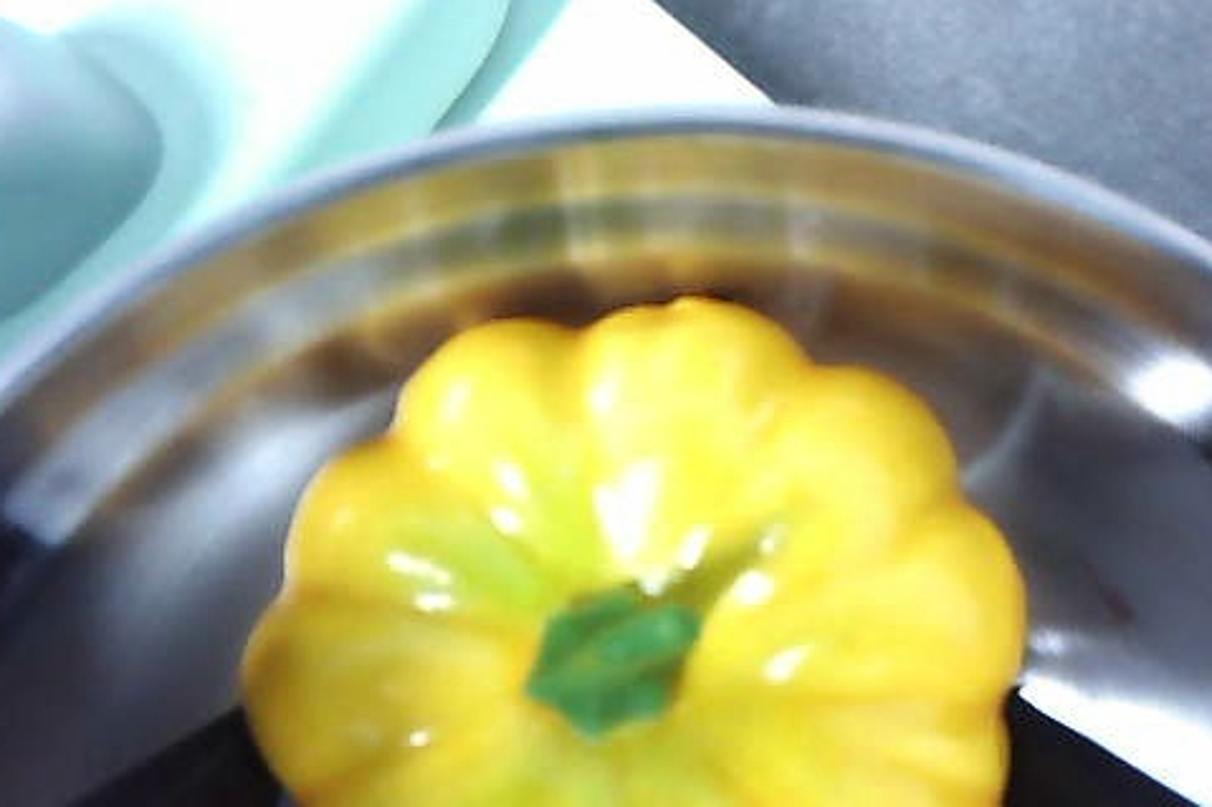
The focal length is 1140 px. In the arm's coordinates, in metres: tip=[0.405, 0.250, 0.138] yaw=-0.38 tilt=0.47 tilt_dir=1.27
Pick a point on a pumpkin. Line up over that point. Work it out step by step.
Pumpkin: pixel (638, 676)
Going straight down, the gripper lands at: (641, 733)
Gap right in the image ~ 0.000 m
Gap up in the image ~ 0.008 m
Image right, in the arm's axes = (cos(yaw), sin(yaw)) = (cos(-0.38), sin(-0.38)) = (0.929, -0.371)
Image up, in the arm's axes = (-sin(yaw), cos(yaw)) = (0.371, 0.929)
Move = gap right * image right + gap up * image up = 0.000 * (0.929, -0.371) + 0.008 * (0.371, 0.929) = (0.003, 0.007) m
Goal = tip + move = (0.405, 0.250) + (0.003, 0.007) = (0.408, 0.257) m
Distance to move = sqrt(0.003**2 + 0.007**2) = 0.008 m
Already lined up (within 0.02 m)? 0.008 < 0.02, so yes
